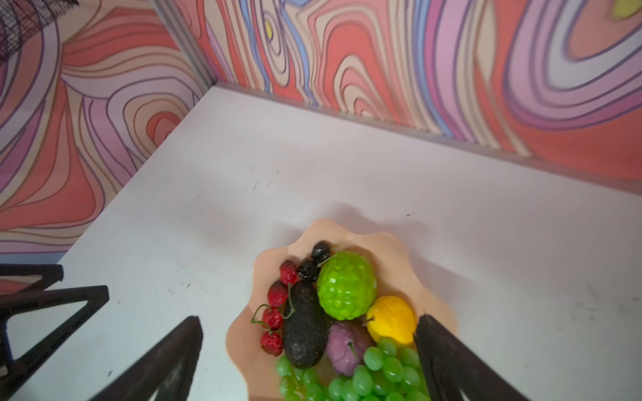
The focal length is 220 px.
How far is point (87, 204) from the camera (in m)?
0.527
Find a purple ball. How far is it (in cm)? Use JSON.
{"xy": [346, 335], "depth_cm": 25.1}
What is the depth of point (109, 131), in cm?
51.7
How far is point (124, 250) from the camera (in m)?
0.437
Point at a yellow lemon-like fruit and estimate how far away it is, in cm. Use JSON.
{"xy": [391, 315], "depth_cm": 24.2}
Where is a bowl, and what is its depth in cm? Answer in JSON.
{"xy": [382, 248], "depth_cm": 28.9}
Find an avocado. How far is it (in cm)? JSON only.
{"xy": [306, 324], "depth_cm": 26.3}
